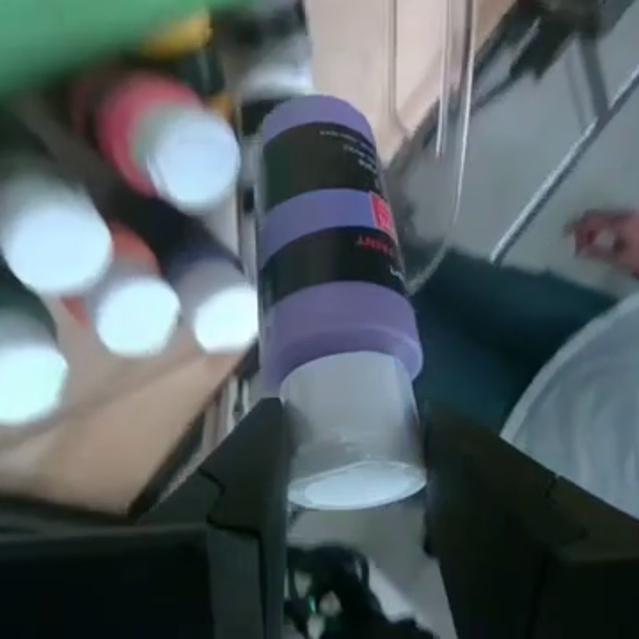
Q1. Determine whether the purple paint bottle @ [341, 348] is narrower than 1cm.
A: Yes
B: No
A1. B

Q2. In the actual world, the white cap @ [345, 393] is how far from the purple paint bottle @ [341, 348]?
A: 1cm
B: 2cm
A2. A

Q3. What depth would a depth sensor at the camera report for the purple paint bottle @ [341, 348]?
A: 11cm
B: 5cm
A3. A

